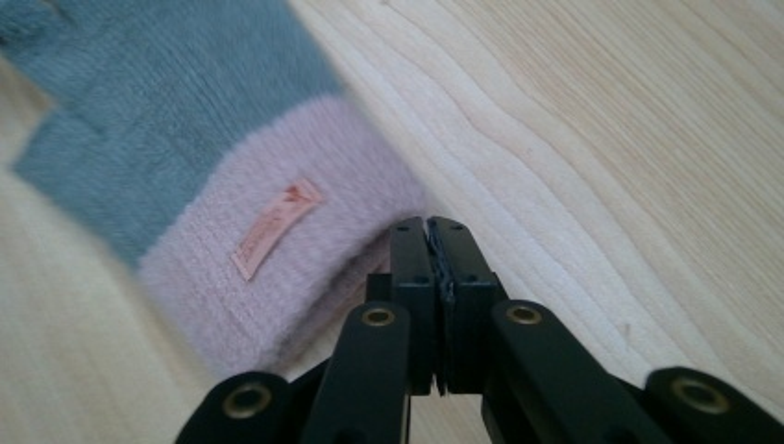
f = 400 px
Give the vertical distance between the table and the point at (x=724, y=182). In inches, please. 0.0 inches
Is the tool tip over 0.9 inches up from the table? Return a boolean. True
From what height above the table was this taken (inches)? 5.8 inches
